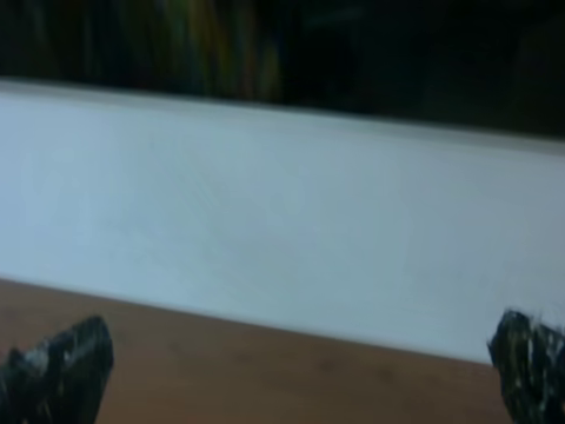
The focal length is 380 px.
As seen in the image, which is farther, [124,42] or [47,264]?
[47,264]

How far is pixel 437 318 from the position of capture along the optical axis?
638mm

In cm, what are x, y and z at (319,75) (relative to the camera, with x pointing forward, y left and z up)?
(57.1, -5.6, 20.4)

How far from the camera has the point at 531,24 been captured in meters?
0.503

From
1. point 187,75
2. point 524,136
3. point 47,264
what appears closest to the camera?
point 524,136

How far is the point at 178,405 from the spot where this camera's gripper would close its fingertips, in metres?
0.453

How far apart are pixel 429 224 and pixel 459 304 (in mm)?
149

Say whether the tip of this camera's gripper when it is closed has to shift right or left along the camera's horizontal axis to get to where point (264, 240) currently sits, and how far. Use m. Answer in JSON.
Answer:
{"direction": "left", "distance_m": 0.033}

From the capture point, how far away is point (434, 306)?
2.081ft

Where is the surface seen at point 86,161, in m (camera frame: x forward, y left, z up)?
(0.691, 0.350, 0.089)

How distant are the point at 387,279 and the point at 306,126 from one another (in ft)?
0.939

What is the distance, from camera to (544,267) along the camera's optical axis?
595 mm

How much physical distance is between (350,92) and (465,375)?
473 millimetres

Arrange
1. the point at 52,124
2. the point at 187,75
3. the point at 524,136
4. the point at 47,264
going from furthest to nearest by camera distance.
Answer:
1. the point at 47,264
2. the point at 52,124
3. the point at 187,75
4. the point at 524,136

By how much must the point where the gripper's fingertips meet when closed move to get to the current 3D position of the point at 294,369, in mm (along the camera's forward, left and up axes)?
(471, -16, -199)

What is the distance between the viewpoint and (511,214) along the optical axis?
0.585 metres

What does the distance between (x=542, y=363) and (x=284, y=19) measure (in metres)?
0.580

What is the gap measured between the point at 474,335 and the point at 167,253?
0.551m

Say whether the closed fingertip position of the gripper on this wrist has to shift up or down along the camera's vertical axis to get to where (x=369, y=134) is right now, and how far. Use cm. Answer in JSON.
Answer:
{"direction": "up", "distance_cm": 15.4}

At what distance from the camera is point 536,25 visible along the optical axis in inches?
19.79

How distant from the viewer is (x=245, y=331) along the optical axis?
65.3 cm

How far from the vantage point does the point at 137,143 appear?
0.668 m

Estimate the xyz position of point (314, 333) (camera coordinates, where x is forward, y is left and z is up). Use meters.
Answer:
(0.665, -0.057, -0.212)

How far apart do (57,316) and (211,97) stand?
17.38 inches

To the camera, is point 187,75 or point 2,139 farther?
point 2,139

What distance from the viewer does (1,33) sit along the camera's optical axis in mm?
663

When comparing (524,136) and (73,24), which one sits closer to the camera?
(524,136)
